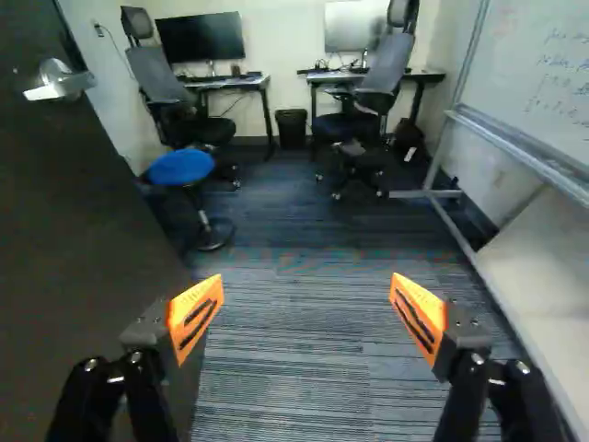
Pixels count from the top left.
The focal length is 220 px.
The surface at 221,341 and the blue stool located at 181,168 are 86.6 cm apart.
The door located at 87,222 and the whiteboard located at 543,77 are 143.6 cm apart.
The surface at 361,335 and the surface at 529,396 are 101.8 cm apart.
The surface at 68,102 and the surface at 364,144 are 159.4 cm apart.
